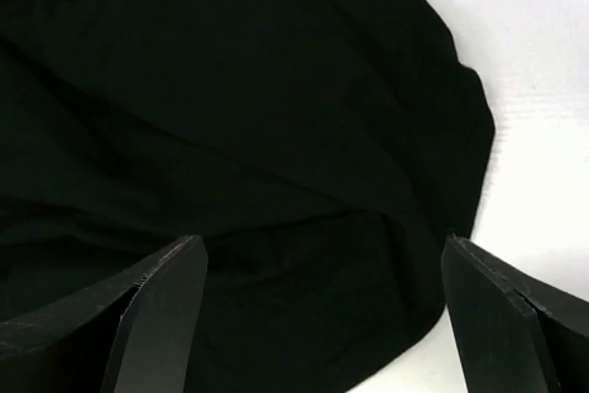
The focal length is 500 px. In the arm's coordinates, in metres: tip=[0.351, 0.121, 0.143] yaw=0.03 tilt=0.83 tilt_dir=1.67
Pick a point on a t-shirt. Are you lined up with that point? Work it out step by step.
T-shirt: at (210, 129)
Going straight down, the gripper lands at: (344, 208)
Offset right in the image ≈ -0.080 m
Offset up in the image ≈ 0.046 m
Image right, in the arm's axes = (cos(yaw), sin(yaw)) = (cos(0.03), sin(0.03)) = (1.000, 0.030)
Image up, in the arm's axes = (-sin(yaw), cos(yaw)) = (-0.030, 1.000)
Move = offset right · image right + offset up · image up = -0.080 · (1.000, 0.030) + 0.046 · (-0.030, 1.000) = (-0.081, 0.044) m
New position = tip + move = (0.351, 0.121) + (-0.081, 0.044) = (0.270, 0.165) m
Length of the move = √((-0.081)² + 0.044²) = 0.092 m
Lined up (within 0.02 m)? 0.092 ≥ 0.02, so no
